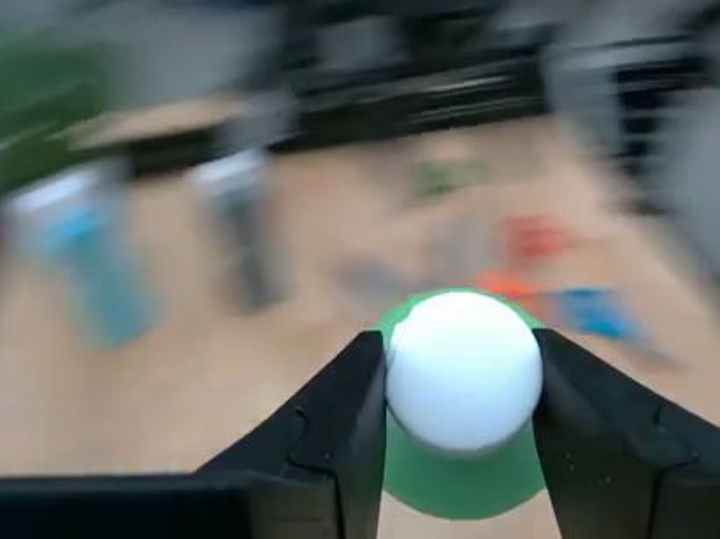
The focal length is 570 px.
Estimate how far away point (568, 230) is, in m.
0.650
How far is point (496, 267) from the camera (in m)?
0.608
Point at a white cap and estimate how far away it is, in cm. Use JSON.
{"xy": [460, 357], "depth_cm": 9.1}
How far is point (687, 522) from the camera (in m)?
0.054
